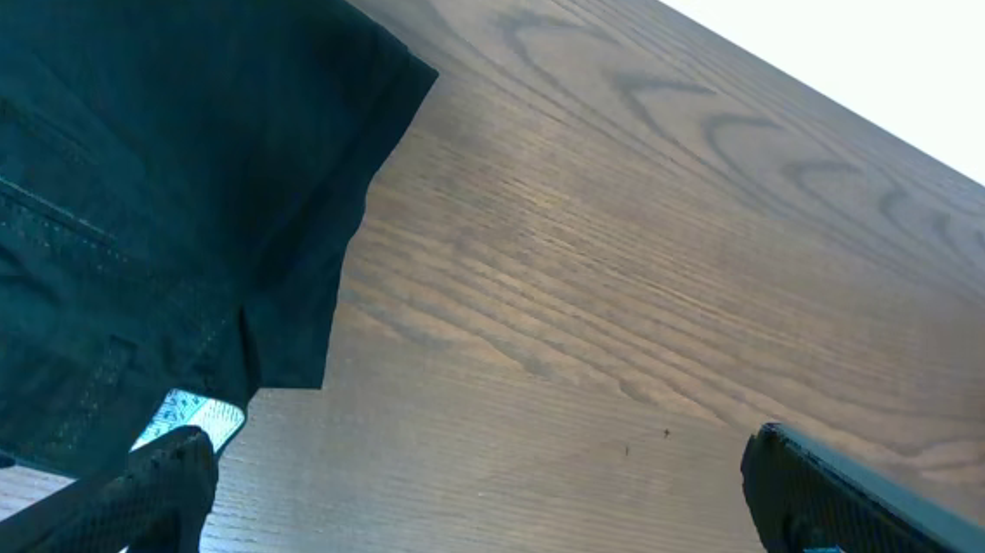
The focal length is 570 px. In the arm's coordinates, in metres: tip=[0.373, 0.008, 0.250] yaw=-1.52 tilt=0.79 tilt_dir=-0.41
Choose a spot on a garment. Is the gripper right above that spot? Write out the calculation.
Garment: at (172, 101)
Going straight down, the gripper lands at: (295, 404)
Error right in the image ≈ -0.075 m
Error up in the image ≈ 0.138 m
Image right, in the arm's axes = (cos(yaw), sin(yaw)) = (cos(-1.52), sin(-1.52)) = (0.051, -0.999)
Image up, in the arm's axes = (-sin(yaw), cos(yaw)) = (0.999, 0.051)
Move = error right × image right + error up × image up = -0.075 × (0.051, -0.999) + 0.138 × (0.999, 0.051) = (0.134, 0.082) m
New position = tip + move = (0.373, 0.008) + (0.134, 0.082) = (0.507, 0.090) m
Length of the move = √(0.134² + 0.082²) = 0.157 m
Lined up (within 0.02 m)? 0.157 ≥ 0.02, so no
